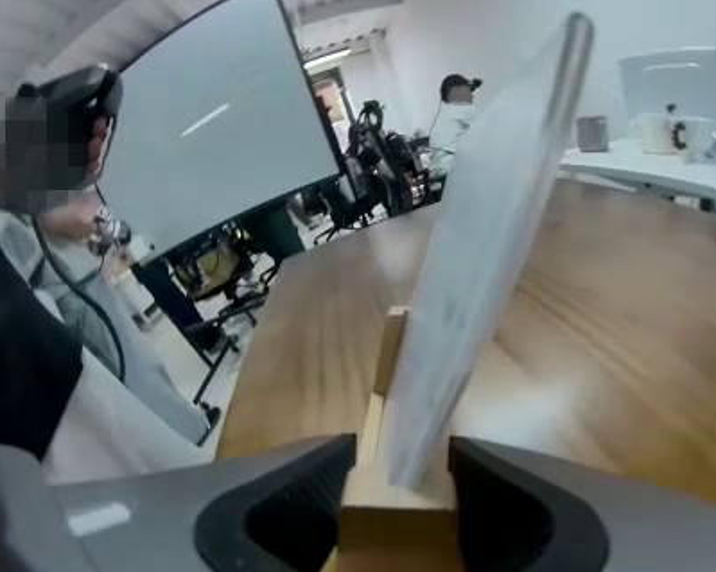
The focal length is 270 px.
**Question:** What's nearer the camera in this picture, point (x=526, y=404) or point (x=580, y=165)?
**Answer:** point (x=526, y=404)

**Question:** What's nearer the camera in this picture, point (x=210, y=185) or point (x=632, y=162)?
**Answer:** point (x=632, y=162)

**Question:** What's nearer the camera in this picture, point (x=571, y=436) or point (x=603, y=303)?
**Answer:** point (x=571, y=436)

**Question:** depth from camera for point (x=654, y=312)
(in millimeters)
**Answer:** 126 millimetres

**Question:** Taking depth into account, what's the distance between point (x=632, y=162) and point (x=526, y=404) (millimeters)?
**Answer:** 628 millimetres

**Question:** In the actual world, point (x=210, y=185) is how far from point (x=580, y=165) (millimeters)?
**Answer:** 1367 millimetres

